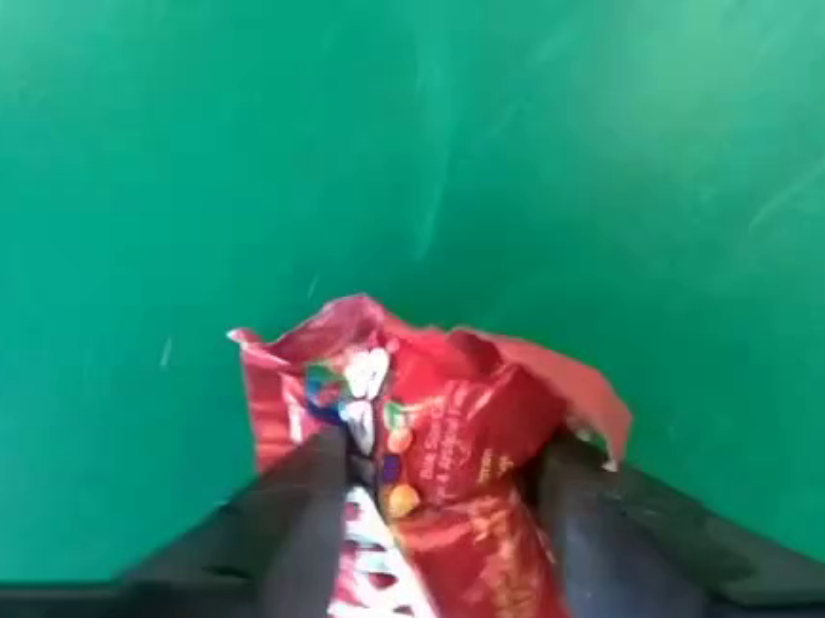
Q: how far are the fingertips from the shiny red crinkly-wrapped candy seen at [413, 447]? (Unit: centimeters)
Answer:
1.5 cm
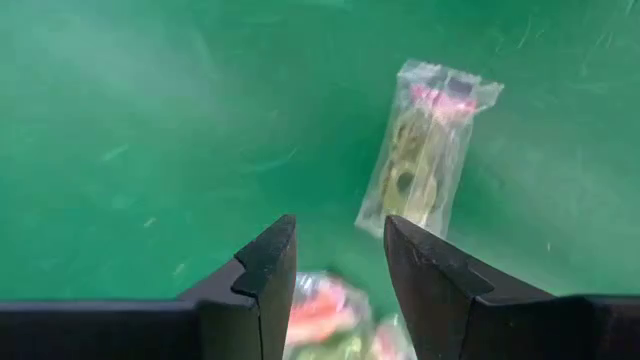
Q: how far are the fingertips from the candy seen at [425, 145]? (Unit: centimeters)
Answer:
5.4 cm
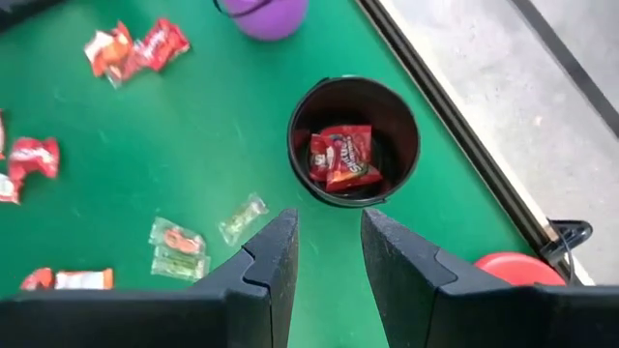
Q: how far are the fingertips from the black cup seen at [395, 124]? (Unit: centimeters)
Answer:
31.0 cm
